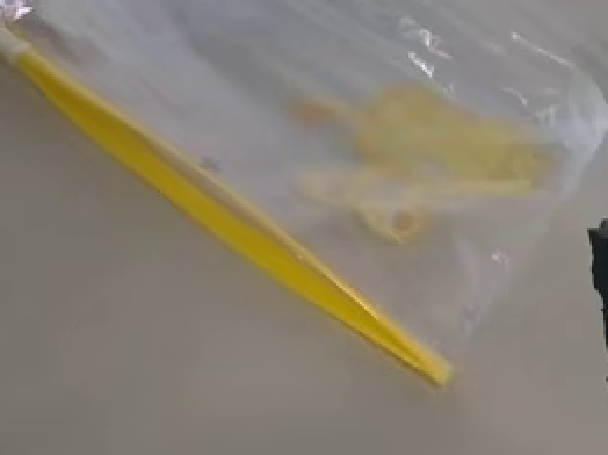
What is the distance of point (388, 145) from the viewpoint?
12.37 inches

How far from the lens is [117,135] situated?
0.886 ft

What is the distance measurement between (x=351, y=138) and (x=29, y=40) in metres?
0.11

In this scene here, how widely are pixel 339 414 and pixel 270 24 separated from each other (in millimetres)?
163

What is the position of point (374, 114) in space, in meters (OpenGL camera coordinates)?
(0.024, 0.039, -0.323)

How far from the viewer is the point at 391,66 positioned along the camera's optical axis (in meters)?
0.35

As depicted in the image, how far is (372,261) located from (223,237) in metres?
0.04

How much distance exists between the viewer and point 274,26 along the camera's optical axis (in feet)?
1.11

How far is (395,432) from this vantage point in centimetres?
23.3

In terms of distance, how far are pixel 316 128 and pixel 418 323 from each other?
79 millimetres

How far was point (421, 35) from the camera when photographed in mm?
369

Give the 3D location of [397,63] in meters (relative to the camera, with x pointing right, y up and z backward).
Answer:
(0.035, 0.062, -0.350)

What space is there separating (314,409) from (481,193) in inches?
4.49

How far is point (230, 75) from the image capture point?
0.31 metres

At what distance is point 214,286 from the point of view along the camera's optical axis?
0.25 metres

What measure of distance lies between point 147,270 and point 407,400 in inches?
2.93

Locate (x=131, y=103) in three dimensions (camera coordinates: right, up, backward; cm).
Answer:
(-5.4, 3.8, -28.1)

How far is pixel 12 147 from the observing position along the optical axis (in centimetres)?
25.6
